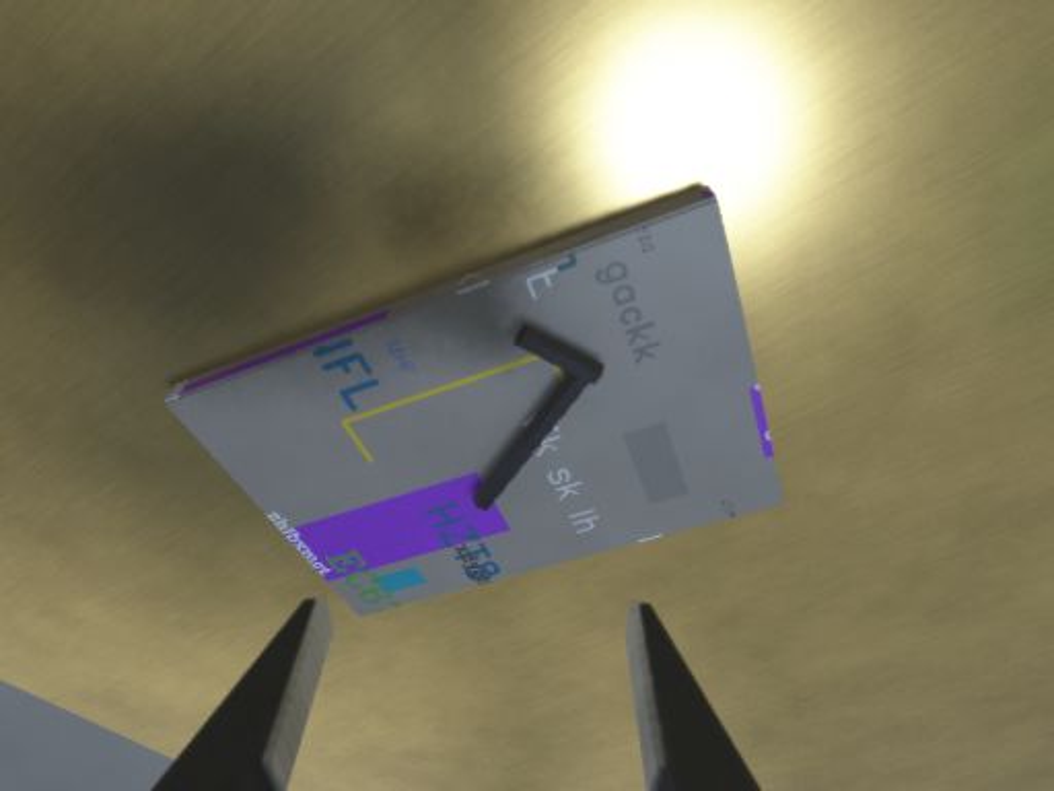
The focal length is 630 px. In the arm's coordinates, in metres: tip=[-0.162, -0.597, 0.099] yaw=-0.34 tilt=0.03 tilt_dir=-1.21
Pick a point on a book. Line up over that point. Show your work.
Book: pixel (458, 394)
Spot straight below the gripper: (491, 387)
Error right in the picture ≈ -0.010 m
Error up in the picture ≈ -0.002 m
Picture right, in the arm's axes = (cos(yaw), sin(yaw)) = (cos(-0.34), sin(-0.34)) = (0.943, -0.333)
Picture up, in the arm's axes = (-sin(yaw), cos(yaw)) = (0.333, 0.943)
Move = error right × picture right + error up × picture up = -0.010 × (0.943, -0.333) + (-0.002) × (0.333, 0.943) = (-0.010, 0.001) m
Goal = tip + move = (-0.162, -0.597) + (-0.010, 0.001) = (-0.172, -0.596) m
Distance to move = √((-0.010)² + 0.001²) = 0.010 m
Lined up to begin with (within 0.02 m)? 0.010 < 0.02, so yes
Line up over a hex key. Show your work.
Hex key: pixel (546, 415)
Spot straight below the gripper: (491, 387)
Error right in the picture ≈ 0.017 m
Error up in the picture ≈ -0.006 m
Picture right, in the arm's axes = (cos(yaw), sin(yaw)) = (cos(-0.34), sin(-0.34)) = (0.943, -0.333)
Picture up, in the arm's axes = (-sin(yaw), cos(yaw)) = (0.333, 0.943)
Move = error right × picture right + error up × picture up = 0.017 × (0.943, -0.333) + (-0.006) × (0.333, 0.943) = (0.014, -0.011) m
Goal = tip + move = (-0.162, -0.597) + (0.014, -0.011) = (-0.148, -0.608) m
Distance to move = √(0.014² + (-0.011)²) = 0.018 m
Lined up to begin with (within 0.02 m)? 0.018 < 0.02, so yes
